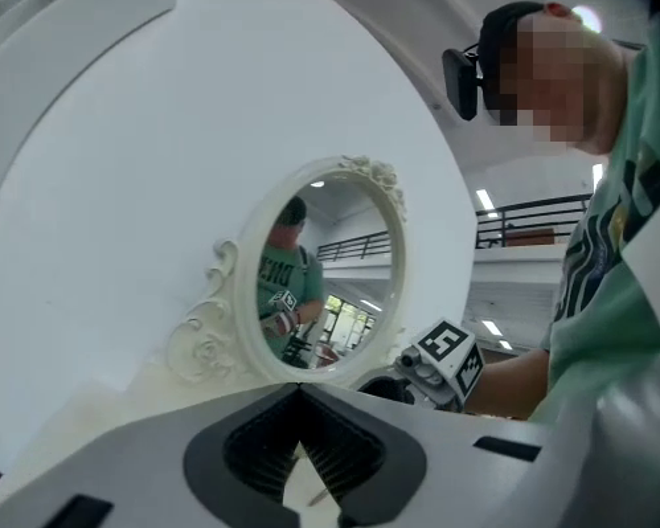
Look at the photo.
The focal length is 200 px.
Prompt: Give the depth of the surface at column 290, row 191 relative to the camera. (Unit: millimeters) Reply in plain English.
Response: The camera is separated from the surface at column 290, row 191 by 459 millimeters.

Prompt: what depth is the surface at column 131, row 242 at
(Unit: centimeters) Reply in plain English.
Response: From the viewpoint of this photo, the surface at column 131, row 242 is 28.8 centimeters away.

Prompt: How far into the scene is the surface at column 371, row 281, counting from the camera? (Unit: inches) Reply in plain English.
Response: The range from the camera to the surface at column 371, row 281 is 25.6 inches.

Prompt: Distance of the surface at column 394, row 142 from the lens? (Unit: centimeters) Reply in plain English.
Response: Looking through the camera, the surface at column 394, row 142 is about 70.6 centimeters away.

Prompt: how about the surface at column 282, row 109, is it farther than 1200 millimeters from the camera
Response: No.

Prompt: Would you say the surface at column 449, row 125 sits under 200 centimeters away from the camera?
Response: No.

